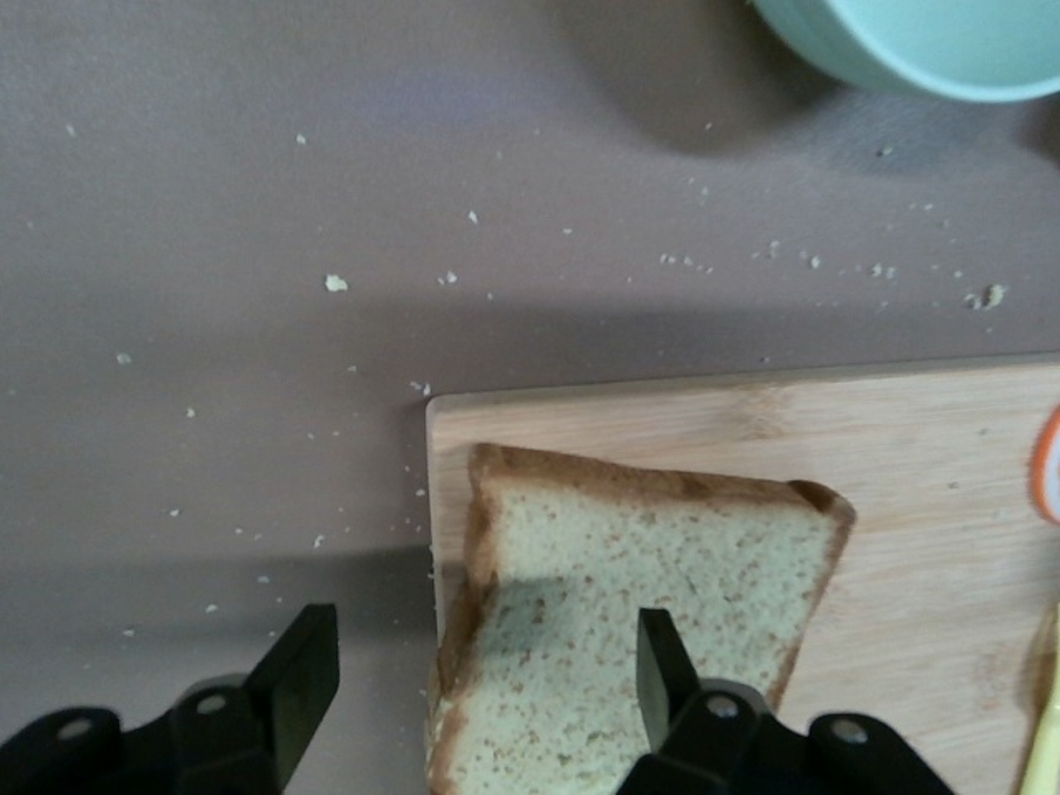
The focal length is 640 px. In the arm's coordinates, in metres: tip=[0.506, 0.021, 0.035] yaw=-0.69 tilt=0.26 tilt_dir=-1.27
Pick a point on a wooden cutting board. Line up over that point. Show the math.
Wooden cutting board: pixel (863, 431)
Going straight down, the gripper lands at: (487, 617)
Gap right in the image ≈ 0.124 m
Gap up in the image ≈ 0.036 m
Image right, in the arm's axes = (cos(yaw), sin(yaw)) = (cos(-0.69), sin(-0.69)) = (0.771, -0.637)
Image up, in the arm's axes = (-sin(yaw), cos(yaw)) = (0.637, 0.771)
Move = gap right × image right + gap up × image up = 0.124 × (0.771, -0.637) + 0.036 × (0.637, 0.771) = (0.119, -0.051) m
Goal = tip + move = (0.506, 0.021) + (0.119, -0.051) = (0.625, -0.030) m
Distance to move = √(0.119² + (-0.051)²) = 0.129 m
Lined up already (within 0.02 m)? 0.129 ≥ 0.02, so no
